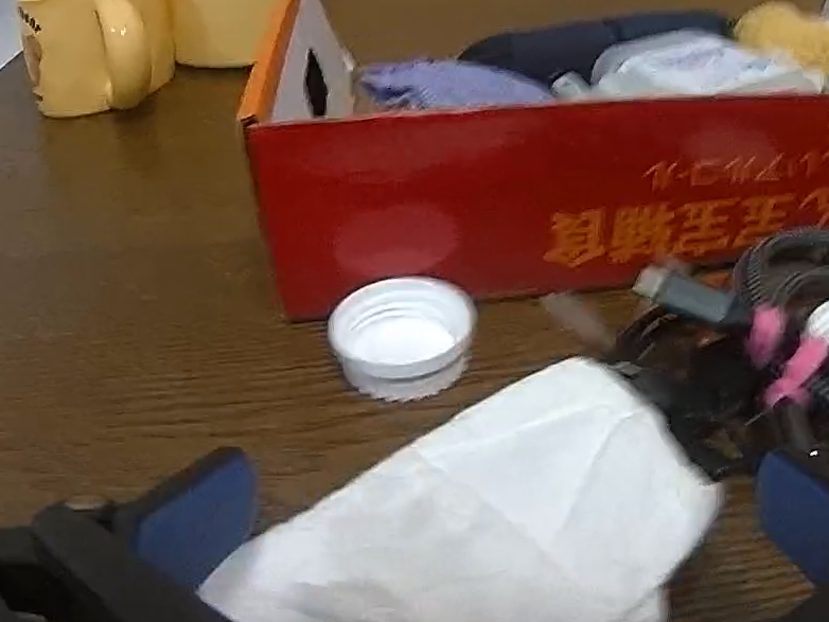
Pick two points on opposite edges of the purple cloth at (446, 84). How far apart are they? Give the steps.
Physical span ≈ 7.3 cm
Opposite edges: (362, 84), (541, 84)
Apparent span = 541 − 362 = 179 px
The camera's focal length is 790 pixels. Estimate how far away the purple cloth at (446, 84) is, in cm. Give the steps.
Depth = focal length × physical span / apparent span = 790 × 7.3 / 179 = 32.2 cm
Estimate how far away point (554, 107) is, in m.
0.220
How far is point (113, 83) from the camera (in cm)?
38.0
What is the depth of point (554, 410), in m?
0.182
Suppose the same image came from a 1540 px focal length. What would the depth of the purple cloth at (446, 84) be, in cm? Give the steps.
Depth = focal length × physical span / apparent span = 1540 × 7.3 / 179 = 62.8 cm
